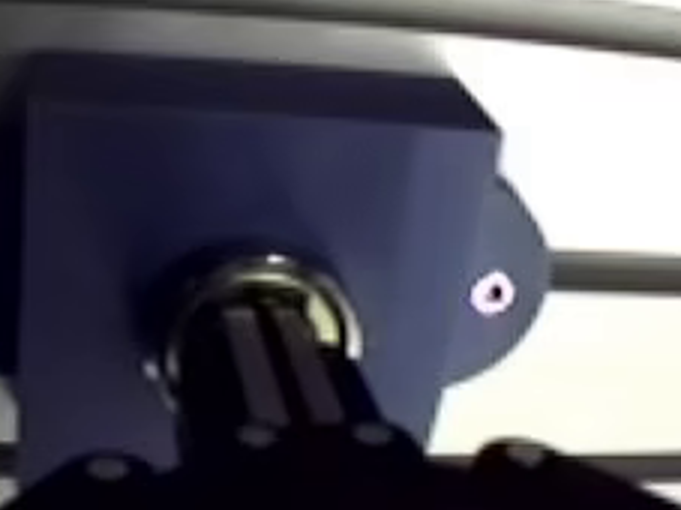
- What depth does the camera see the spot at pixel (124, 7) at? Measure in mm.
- Looks like 185 mm.
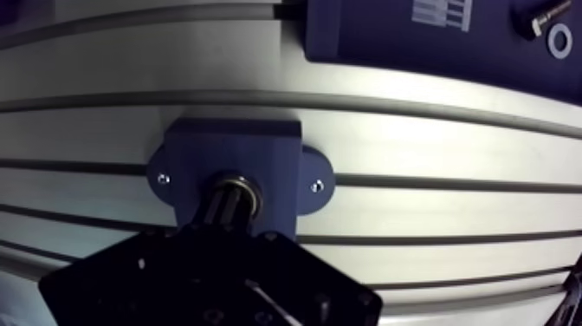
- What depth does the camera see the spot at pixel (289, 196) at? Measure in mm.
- Looks like 185 mm.
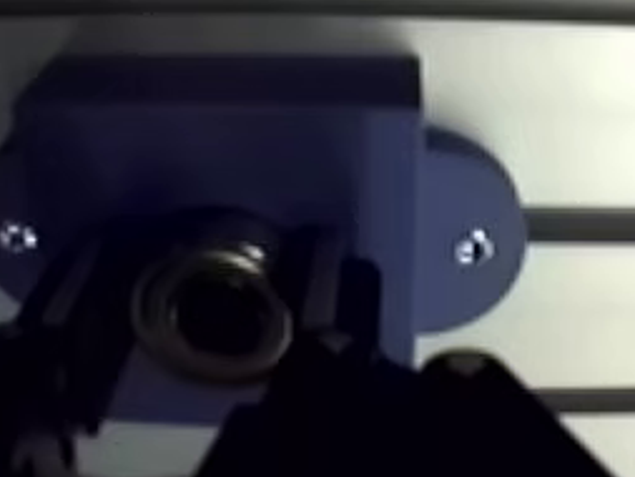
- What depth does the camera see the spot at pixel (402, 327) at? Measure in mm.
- Looks like 189 mm.
